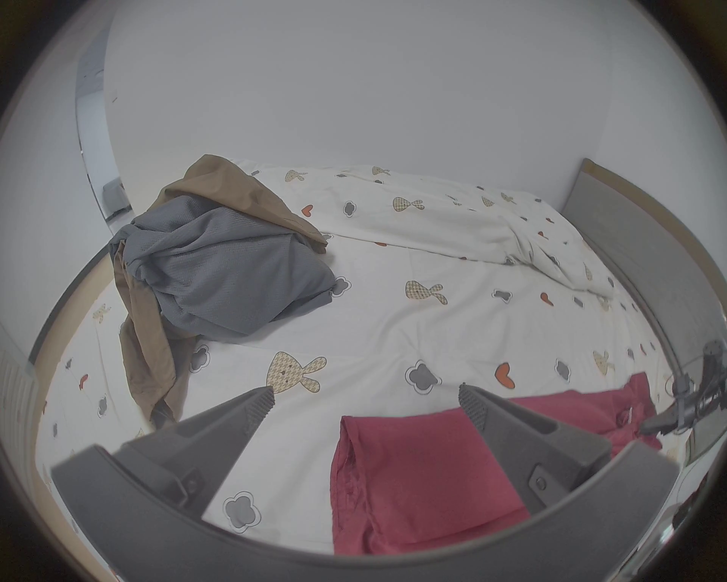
Input: Is the point at (x=468, y=200) less than 0.42 m from the camera?
Output: no
Input: What's the z-distance of the point at (x=377, y=433) from the camera? (Unit: m)
Output: 0.176 m
Input: Is the point at (x=374, y=129) nearer than 0.3 m to the camera or not?
Output: no
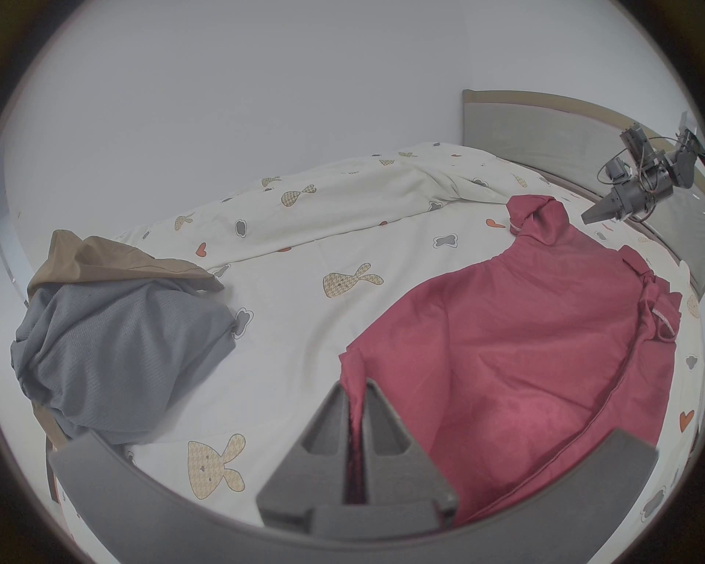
Input: Is the point at (x=395, y=203) less than 0.57 m from the camera?
Output: yes
Input: What's the z-distance of the point at (x=362, y=213) from the camera? (Unit: m)
Output: 0.378 m
Input: Is the point at (x=205, y=218) nearer than 0.2 m to the camera or not?
Output: no
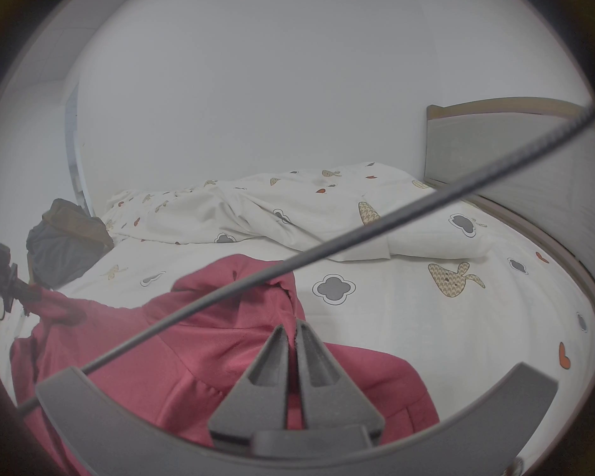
Input: Is the point at (x=406, y=260) less than 0.08 m from the camera?
Output: no
Input: What's the z-distance of the point at (x=431, y=272) from the camera? (Unit: m)
Output: 0.173 m
Input: Is the point at (x=274, y=234) nearer than 0.6 m to the camera or not?
Output: yes
